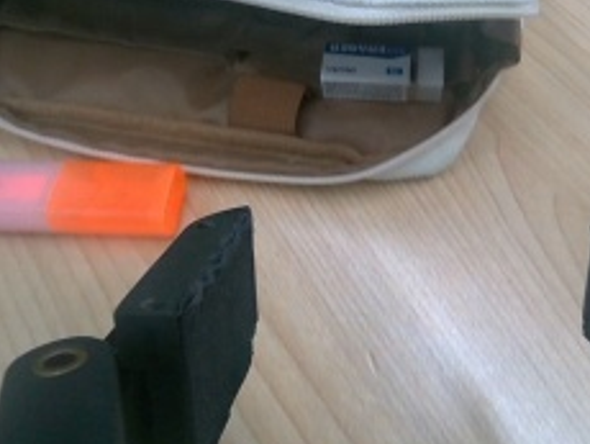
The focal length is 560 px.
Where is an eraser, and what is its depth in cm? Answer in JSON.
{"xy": [383, 73], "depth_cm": 19.3}
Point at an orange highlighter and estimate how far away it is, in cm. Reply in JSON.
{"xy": [11, 198], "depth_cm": 17.8}
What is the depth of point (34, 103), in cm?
20.1
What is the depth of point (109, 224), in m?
0.177
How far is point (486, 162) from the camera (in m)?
0.197
